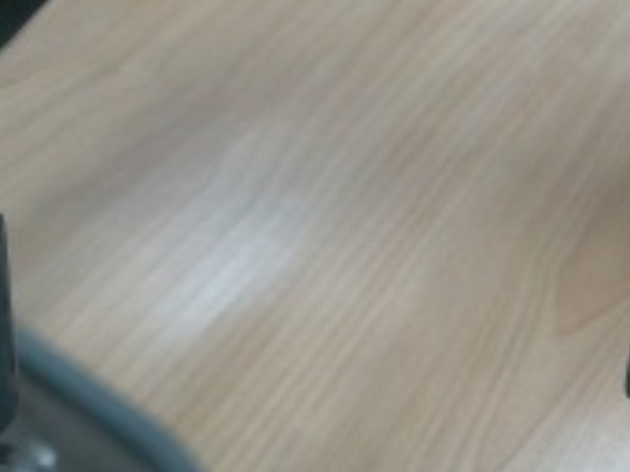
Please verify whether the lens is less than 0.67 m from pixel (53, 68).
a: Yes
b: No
a

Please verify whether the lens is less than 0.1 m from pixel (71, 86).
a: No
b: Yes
a

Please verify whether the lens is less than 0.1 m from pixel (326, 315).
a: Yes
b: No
b

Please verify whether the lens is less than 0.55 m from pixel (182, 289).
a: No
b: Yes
b

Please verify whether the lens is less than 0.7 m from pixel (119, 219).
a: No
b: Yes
b

